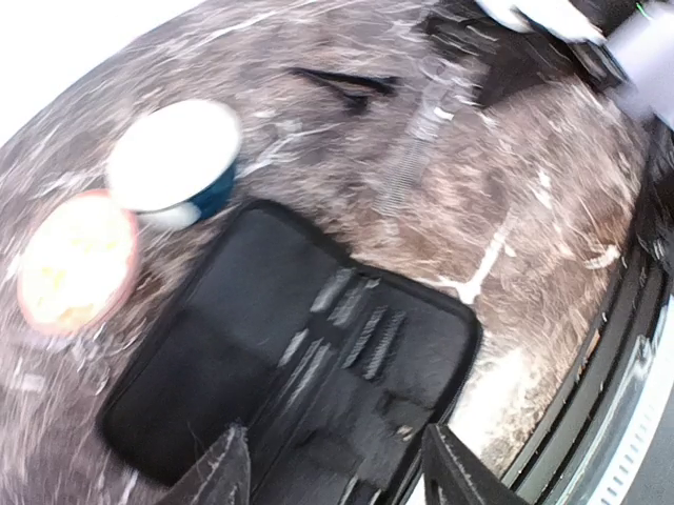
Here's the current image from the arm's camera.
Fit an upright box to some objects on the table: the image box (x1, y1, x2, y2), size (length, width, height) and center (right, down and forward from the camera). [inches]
- white round container: [106, 99, 242, 229]; [4.6, 4.6, 2.5]; [-5.2, -2.7, 11.3] in

